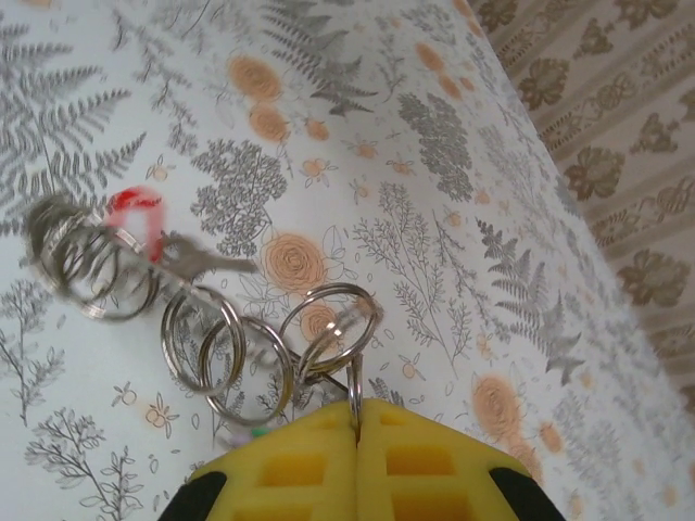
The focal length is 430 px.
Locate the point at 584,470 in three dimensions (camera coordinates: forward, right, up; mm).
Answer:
(316, 177, -159)

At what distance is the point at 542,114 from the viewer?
56.5 cm

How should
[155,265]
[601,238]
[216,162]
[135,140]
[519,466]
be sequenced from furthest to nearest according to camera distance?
[601,238] → [216,162] → [135,140] → [155,265] → [519,466]

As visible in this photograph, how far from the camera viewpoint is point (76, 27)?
247 millimetres

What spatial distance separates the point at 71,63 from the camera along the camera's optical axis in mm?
236

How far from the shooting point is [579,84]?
524 millimetres

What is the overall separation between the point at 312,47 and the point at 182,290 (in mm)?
251

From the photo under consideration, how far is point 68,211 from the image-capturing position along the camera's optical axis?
202mm

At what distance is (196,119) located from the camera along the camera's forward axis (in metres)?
0.265

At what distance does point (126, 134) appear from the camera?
23.5cm

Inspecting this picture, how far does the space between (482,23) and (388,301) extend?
1.764 feet

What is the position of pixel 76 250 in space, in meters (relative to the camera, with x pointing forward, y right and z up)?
(0.197, -0.128, 0.005)

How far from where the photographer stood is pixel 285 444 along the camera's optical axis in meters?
0.071

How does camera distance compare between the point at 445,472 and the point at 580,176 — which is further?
the point at 580,176

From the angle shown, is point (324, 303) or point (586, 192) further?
point (586, 192)

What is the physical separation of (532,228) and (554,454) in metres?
0.214

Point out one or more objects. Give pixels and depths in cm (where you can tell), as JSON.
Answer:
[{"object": "keyring", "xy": [223, 342]}, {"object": "red-tagged key", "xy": [136, 212], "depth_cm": 22.0}]

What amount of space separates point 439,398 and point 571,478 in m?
0.129
